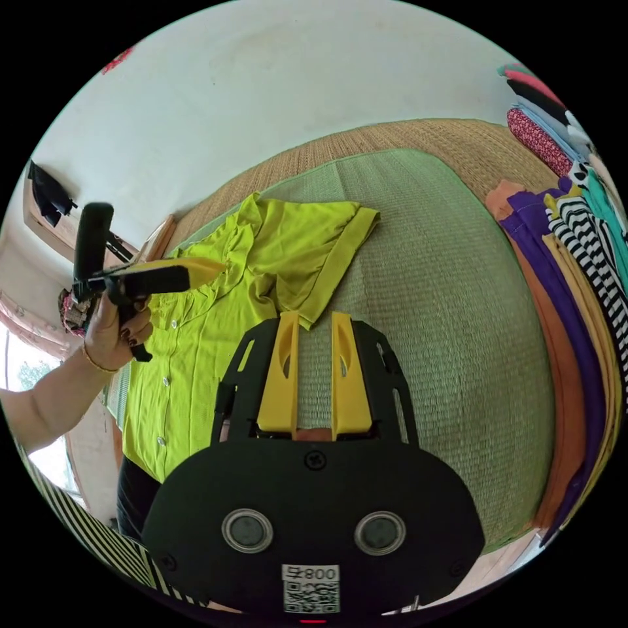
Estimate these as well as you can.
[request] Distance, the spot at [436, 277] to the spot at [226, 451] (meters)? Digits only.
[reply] 0.247
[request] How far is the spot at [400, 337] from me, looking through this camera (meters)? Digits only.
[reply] 0.188
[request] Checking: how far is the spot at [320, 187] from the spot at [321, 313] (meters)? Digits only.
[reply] 0.311
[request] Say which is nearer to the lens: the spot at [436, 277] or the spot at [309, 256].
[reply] spot at [436, 277]
